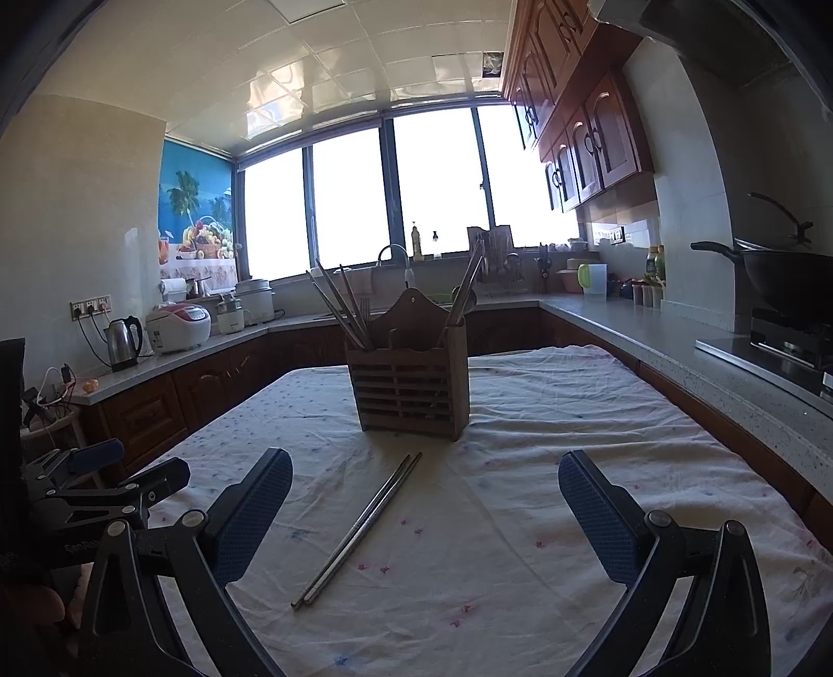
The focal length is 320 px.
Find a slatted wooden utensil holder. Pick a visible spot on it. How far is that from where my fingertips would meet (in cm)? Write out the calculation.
Where the fingertips would meet: at (425, 446), depth ≈ 12.9 cm
Slatted wooden utensil holder: at (403, 389), depth ≈ 40.0 cm
Ahead = object depth - fingertip depth = 40.0 - 12.9 = 27.1 cm
Right of the fingertips ≈ -2.5 cm
Down from the fingertips ≈ 0.3 cm
Total distance = sqrt(ahead^2 + right^2 + down^2) = sqrt(27.1^2 + (-2.5)^2 + 0.3^2) = 27.2 cm
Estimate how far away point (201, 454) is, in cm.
37.7
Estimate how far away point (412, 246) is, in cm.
204.4
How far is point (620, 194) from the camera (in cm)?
101.9
